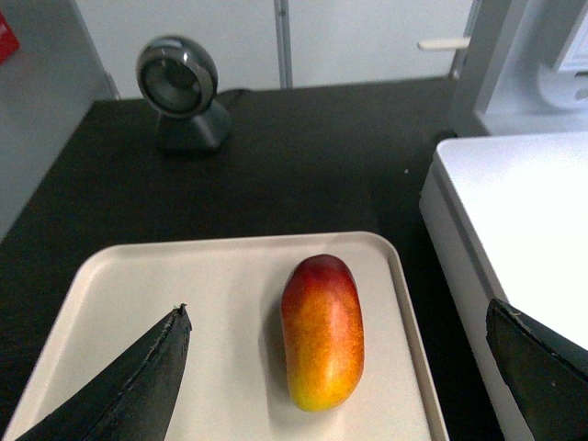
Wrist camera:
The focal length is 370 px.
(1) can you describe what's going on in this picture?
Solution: a reddish-orange, mango-like fruit is lying in a shallow cream tray on a black surface. a dark round device on a stand sits behind the tray, and there's a big white box-like object on the right. the dark gripper fingers poke in from both sides at the bottom.
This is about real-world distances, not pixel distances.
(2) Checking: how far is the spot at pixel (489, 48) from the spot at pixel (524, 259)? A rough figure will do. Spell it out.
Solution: Twenty-five centimetres.
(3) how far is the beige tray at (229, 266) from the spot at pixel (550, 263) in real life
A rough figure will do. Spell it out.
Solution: Twenty-six centimetres.
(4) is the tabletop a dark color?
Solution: yes, it's black
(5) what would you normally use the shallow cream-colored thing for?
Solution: holding or carrying items
